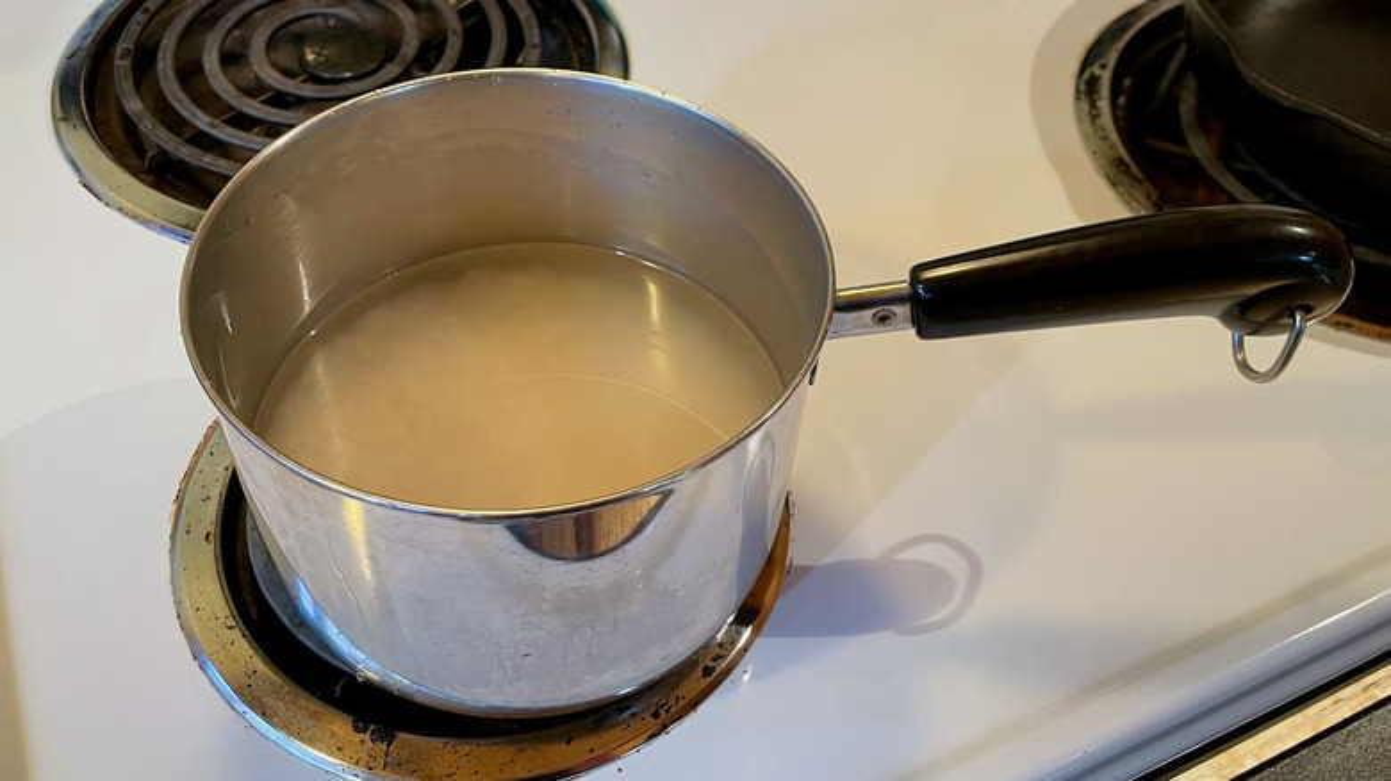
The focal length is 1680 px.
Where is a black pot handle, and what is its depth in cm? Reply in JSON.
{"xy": [1124, 277], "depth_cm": 42.1}
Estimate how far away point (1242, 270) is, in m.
0.424
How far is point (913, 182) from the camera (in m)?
0.565
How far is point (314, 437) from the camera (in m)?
0.496
